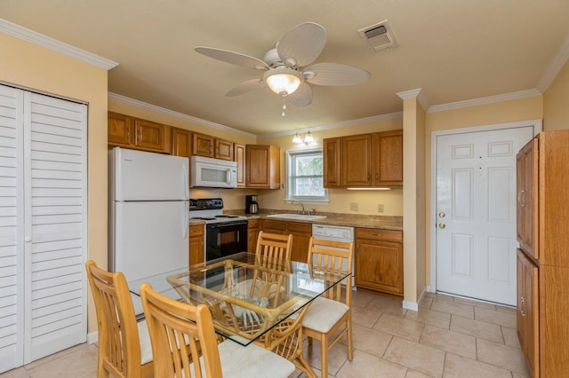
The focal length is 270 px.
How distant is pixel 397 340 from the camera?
7.79 feet

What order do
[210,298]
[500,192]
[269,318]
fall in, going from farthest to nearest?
[500,192] > [210,298] > [269,318]

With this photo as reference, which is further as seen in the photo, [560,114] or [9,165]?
[560,114]

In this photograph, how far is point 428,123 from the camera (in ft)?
11.6

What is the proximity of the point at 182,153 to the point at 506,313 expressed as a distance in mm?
4184

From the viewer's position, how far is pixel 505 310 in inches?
118

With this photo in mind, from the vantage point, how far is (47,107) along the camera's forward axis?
2082mm

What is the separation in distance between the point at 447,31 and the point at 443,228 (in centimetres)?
244

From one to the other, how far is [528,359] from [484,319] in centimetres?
111

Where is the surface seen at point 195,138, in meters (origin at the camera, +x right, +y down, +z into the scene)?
(-1.21, -0.68, 3.67)

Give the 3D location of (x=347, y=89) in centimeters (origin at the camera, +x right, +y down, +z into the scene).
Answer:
(67, -108, 291)

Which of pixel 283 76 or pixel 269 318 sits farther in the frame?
pixel 283 76

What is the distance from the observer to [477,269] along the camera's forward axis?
10.7ft

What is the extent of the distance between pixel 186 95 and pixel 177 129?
507 millimetres

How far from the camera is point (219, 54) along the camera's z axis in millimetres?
1589

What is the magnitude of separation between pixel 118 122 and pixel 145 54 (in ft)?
3.01

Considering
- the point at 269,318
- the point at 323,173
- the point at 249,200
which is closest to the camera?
the point at 269,318

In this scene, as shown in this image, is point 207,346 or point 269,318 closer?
point 207,346

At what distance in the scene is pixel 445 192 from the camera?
11.3ft

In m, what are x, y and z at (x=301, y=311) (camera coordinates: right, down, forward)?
(0.11, 0.75, 1.65)

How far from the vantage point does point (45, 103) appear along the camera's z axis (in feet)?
6.80

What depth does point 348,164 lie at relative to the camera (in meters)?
3.86

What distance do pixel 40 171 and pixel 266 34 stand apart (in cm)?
198
